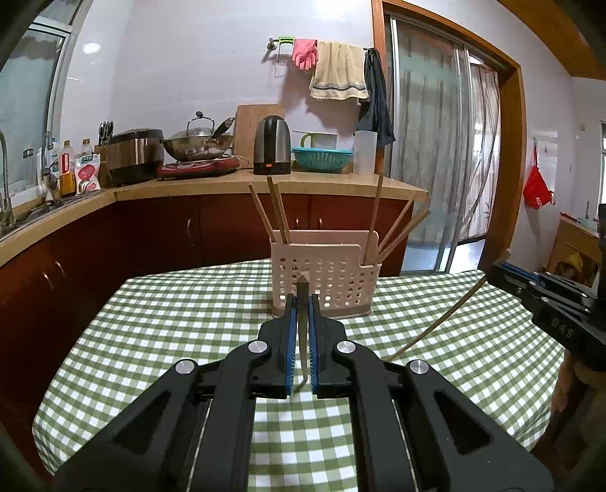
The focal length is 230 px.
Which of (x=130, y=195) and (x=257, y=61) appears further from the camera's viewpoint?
(x=257, y=61)

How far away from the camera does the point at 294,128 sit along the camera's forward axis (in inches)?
44.21

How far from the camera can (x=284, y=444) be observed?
18.4 centimetres

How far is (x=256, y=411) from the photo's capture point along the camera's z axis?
8.76 inches

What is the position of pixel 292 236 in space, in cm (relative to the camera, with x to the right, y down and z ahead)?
(-1.7, -1.3, 39.0)

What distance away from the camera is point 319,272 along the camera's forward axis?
1.172 feet

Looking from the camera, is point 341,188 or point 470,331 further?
point 341,188

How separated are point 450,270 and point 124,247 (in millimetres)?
2277

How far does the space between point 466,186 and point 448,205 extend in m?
0.22

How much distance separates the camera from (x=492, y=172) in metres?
1.52

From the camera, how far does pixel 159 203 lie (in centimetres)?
67.4

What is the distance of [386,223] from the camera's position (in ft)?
2.50

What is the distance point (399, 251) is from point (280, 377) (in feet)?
2.72

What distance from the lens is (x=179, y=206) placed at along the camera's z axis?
0.69 metres

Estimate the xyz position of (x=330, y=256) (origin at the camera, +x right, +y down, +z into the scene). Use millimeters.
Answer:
(42, 17, 347)

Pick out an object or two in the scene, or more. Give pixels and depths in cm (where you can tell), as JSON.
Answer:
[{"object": "sliding glass door", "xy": [436, 151]}, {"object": "chopstick", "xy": [302, 333]}, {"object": "pale perforated utensil basket", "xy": [326, 280], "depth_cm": 36.4}, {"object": "kitchen counter", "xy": [227, 186], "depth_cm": 66.4}, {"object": "table", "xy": [171, 322], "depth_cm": 35.3}]

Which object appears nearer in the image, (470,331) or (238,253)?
(470,331)

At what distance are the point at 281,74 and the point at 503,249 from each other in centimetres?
216.7
